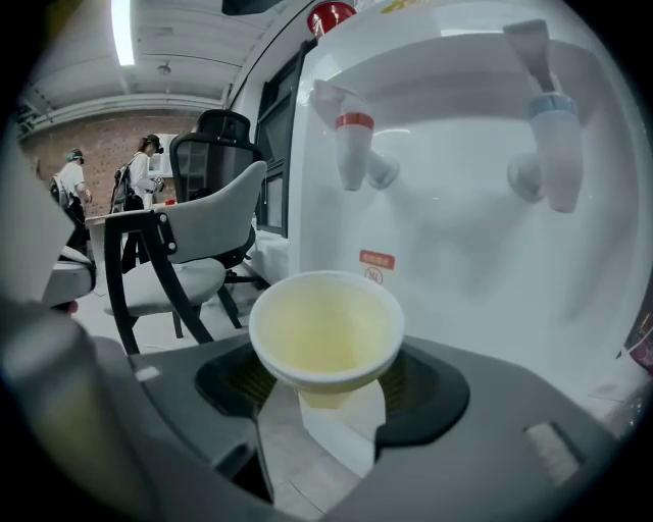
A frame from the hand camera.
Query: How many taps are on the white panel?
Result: two taps
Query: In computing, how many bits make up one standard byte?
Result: eight bits
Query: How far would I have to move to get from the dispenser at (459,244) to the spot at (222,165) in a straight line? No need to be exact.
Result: 317 cm
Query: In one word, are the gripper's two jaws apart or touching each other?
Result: apart
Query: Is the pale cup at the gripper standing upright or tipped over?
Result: standing upright
